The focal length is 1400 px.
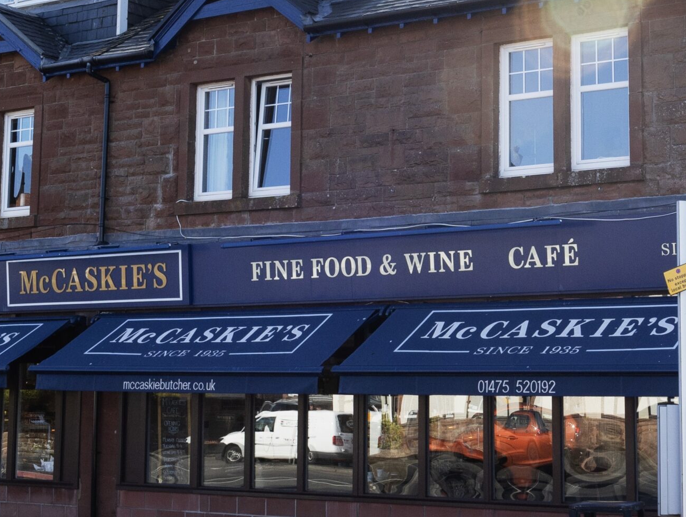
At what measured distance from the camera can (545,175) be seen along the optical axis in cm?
1695

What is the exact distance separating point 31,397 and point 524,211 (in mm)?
8460

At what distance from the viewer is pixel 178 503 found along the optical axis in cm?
1920

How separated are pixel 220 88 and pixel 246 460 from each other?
5.28 meters

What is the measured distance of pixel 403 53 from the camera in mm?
18141

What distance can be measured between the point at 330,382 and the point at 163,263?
299cm

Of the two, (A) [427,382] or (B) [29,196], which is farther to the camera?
(B) [29,196]

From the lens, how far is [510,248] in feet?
55.2

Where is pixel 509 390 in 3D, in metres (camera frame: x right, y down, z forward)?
(1.80, 1.43, 15.43)

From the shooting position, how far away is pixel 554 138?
1707 centimetres

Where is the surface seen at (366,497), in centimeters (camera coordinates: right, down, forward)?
(30, 300, 1774)

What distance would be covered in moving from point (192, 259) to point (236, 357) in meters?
2.27

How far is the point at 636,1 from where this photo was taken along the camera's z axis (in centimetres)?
1663

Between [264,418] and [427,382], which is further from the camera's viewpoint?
[264,418]

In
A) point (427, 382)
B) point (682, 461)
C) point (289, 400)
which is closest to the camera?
point (682, 461)

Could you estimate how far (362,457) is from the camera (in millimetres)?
17955

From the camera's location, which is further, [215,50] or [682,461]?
[215,50]

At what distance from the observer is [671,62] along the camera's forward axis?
1633 cm

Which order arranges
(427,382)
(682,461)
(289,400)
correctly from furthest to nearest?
1. (289,400)
2. (427,382)
3. (682,461)

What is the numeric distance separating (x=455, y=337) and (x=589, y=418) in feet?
5.97

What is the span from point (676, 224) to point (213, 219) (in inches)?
282

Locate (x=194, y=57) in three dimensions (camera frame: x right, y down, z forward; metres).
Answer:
(-2.11, -2.86, 19.85)

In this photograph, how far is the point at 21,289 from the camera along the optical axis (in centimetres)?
2080
